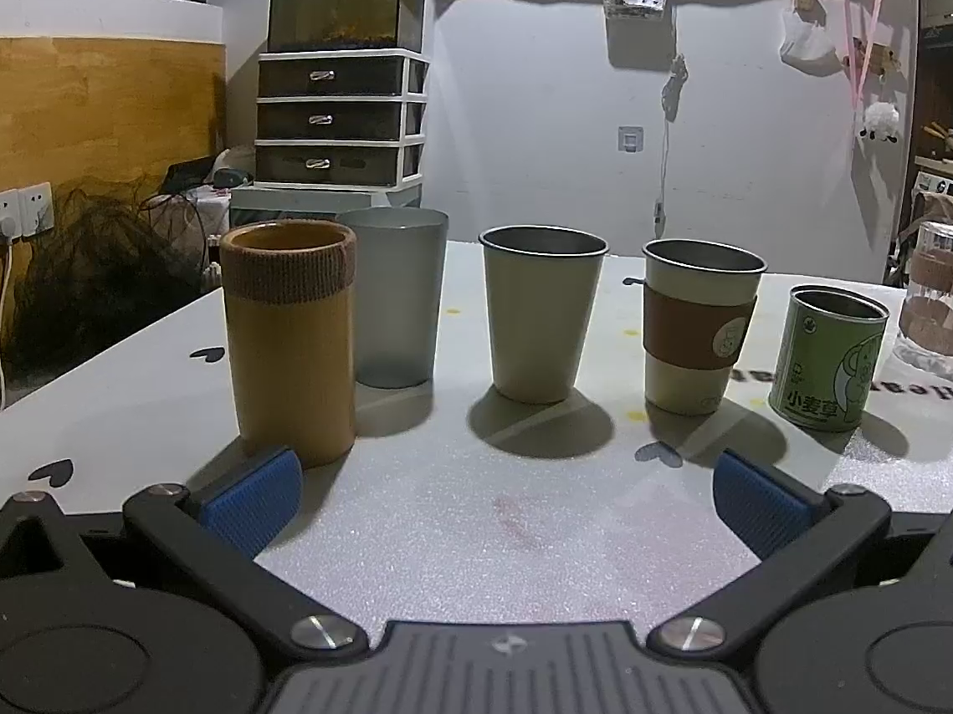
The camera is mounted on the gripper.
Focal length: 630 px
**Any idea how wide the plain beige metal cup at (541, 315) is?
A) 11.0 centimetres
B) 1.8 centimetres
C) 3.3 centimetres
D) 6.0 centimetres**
D

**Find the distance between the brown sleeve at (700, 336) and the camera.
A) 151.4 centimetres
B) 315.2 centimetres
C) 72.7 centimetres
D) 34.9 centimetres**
D

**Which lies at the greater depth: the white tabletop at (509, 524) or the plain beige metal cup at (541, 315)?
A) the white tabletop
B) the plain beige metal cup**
B

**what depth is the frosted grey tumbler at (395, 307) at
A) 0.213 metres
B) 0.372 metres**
B

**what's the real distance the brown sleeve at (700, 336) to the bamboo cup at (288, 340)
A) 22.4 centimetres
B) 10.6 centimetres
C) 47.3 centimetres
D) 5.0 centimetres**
A

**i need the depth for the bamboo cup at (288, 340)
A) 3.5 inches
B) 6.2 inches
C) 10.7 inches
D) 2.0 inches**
C

